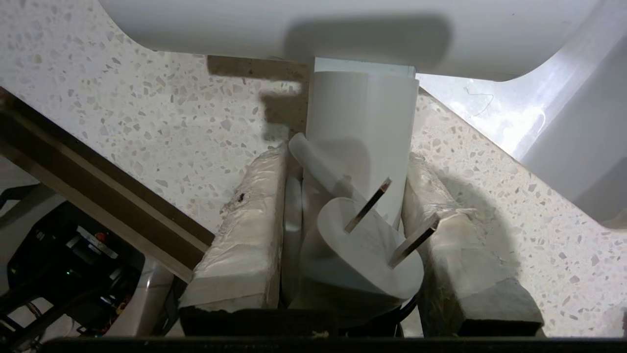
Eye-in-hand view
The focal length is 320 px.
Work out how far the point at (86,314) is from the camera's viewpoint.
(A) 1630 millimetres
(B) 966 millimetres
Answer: (B) 966 millimetres
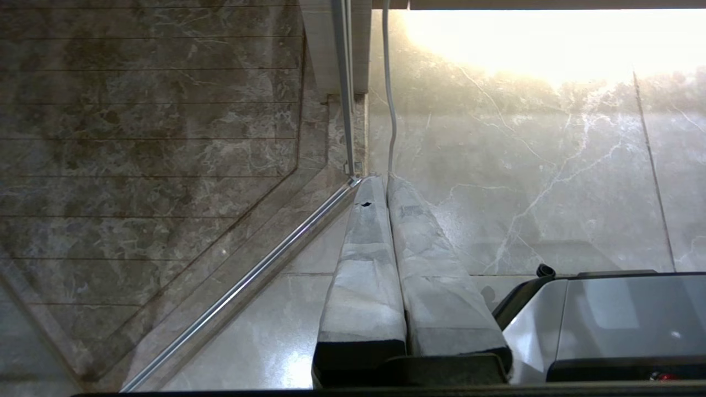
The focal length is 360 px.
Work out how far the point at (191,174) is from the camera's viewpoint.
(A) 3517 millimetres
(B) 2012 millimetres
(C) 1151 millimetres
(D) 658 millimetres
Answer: (D) 658 millimetres
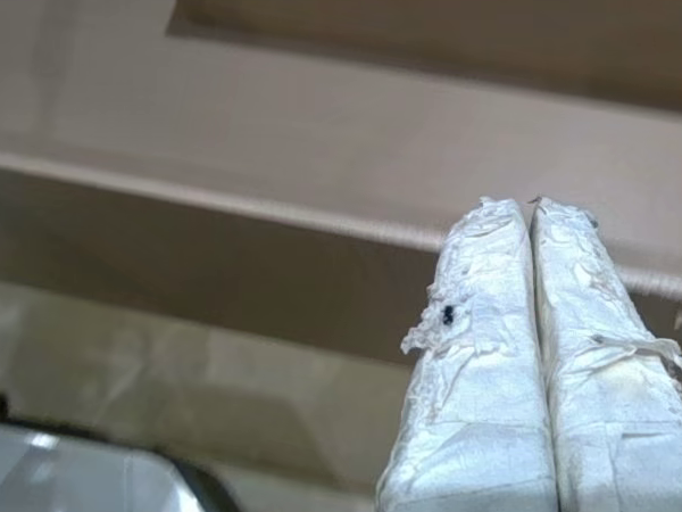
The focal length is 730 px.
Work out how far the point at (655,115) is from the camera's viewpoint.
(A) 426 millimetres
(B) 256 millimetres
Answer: (A) 426 millimetres
